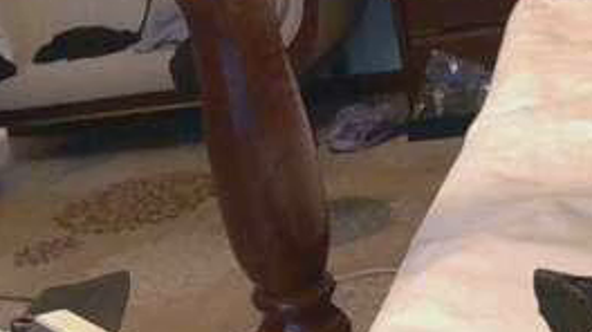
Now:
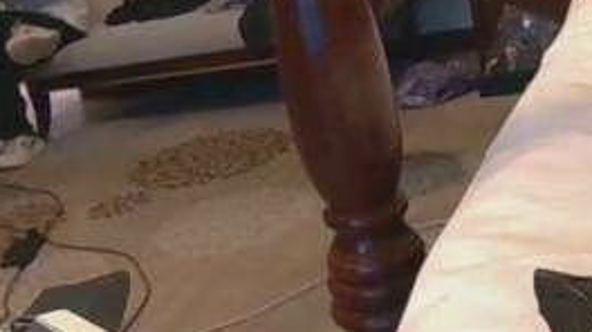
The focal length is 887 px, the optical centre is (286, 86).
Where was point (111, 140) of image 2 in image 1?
[37, 181]
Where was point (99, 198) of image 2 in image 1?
[25, 243]
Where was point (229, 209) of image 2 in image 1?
[158, 257]
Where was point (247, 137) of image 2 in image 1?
[177, 180]
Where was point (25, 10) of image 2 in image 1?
out of view
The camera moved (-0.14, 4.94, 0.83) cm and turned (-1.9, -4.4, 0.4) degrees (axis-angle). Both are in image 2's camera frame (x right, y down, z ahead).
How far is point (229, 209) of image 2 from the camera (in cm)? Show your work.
In image 1: (158, 257)
Lens distortion: small
Without the rotation = (158, 257) rotated by (1.9, 4.4, -0.4) degrees = (229, 226)
Parallax in y = 226 − 209 = 17 px
Pixels from centre = 226 − 86 = 140 px
Depth = (focal length × move down − pixels from centre × move ahead) / parallax = (887 × 4.94 − 140 × 0.83) / 17 = (4381.78 − 116.2) / 17 = 4265.58 / 17 = 250.9 cm
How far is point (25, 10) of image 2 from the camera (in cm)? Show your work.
In image 1: out of view, so can't triangulate
Depth by eye ≈ 364.9 cm
